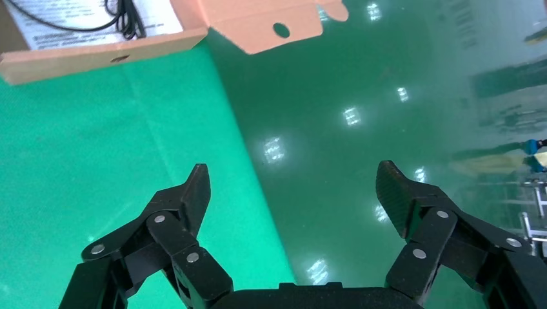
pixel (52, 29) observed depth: 0.257 m
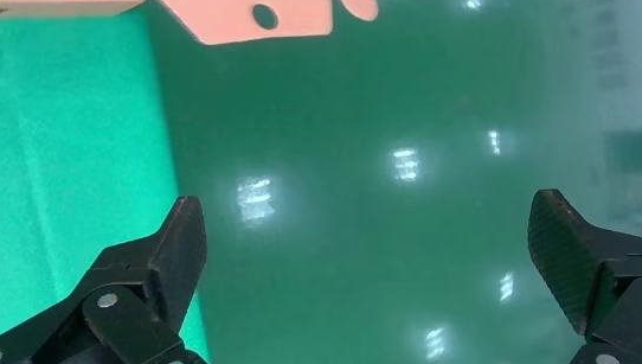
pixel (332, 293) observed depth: 0.556 m
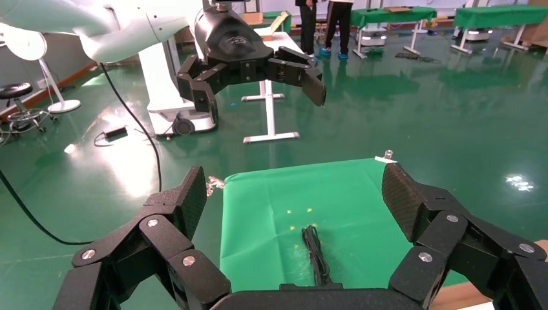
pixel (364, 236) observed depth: 0.732 m
